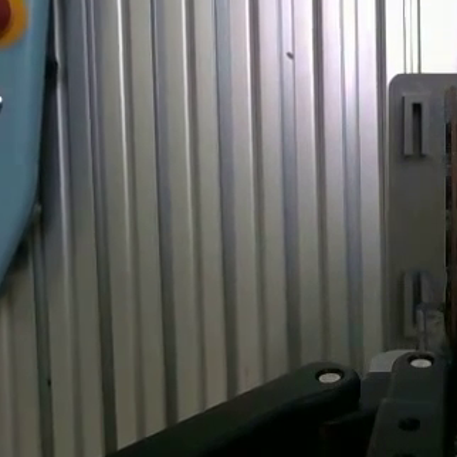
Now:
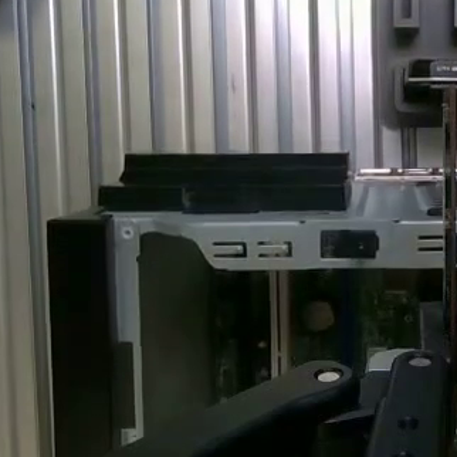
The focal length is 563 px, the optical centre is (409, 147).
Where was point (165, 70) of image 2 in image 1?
[179, 357]
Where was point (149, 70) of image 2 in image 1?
[164, 357]
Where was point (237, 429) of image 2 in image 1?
on the gripper
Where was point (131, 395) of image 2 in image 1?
out of view
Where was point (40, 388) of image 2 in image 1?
out of view
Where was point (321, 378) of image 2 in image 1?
on the gripper
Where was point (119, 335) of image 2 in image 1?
out of view
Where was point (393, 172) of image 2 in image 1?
out of view
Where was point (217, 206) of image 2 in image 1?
out of view
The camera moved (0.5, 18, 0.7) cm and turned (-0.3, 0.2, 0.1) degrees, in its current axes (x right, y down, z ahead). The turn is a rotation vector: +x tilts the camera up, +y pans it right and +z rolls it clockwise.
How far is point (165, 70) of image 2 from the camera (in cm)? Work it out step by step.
Same point in image 1: (179, 357)
Lens distortion: small
With the camera's turn undone = (179, 357) rotated by (0.3, -0.2, -0.1) degrees = (178, 354)
Parallax in y = 354 - 70 = 284 px
Pixels from centre = 354 - 147 = 207 px
Depth = (focal length · move down - pixels from centre · move ahead) / parallax = (563 · 18 - 207 · 0.7) / 284 = (10134 - 144.9) / 284 = 9989.1 / 284 = 35.2 cm
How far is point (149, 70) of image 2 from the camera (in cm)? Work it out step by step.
Same point in image 1: (164, 357)
Lens distortion: small
With the camera's turn undone = (164, 357) rotated by (0.3, -0.2, -0.1) degrees = (163, 354)
Parallax in y = 354 - 70 = 284 px
Pixels from centre = 354 - 147 = 207 px
Depth = (focal length · move down - pixels from centre · move ahead) / parallax = (563 · 18 - 207 · 0.7) / 284 = (10134 - 144.9) / 284 = 9989.1 / 284 = 35.2 cm
